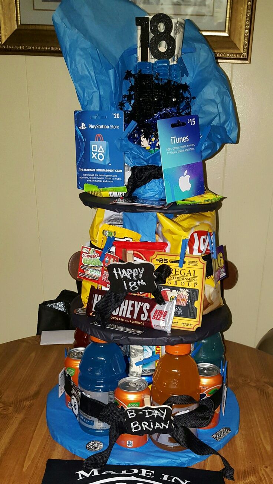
**How far is the orange sports drink bottle at [175, 384] located from the black plastic tray at [149, 333]? (Unit: centimeters) Leave out the unit.**
11.4

**Give your best guess for how wide the orange sports drink bottle at [175, 384] is. (Unit: centimeters) Leave out the unit.**
8.8

**Report the longest visible dimension of the black plastic tray at [149, 333]. (Unit: centimeters) Leave out the unit.**
27.1

**Estimate the actual length of the orange sports drink bottle at [175, 384]. (Unit: centimeters) Leave out the unit.**
19.5

